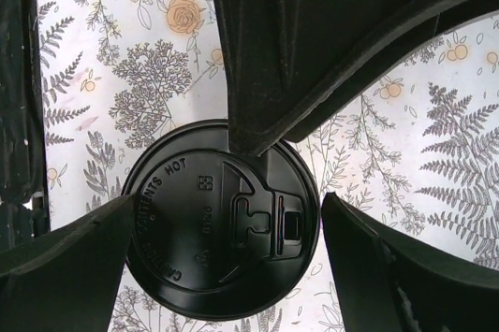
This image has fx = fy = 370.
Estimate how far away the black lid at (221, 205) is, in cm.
16.1
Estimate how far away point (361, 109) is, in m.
0.278
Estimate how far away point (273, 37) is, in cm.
12.5
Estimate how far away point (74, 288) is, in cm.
9.5
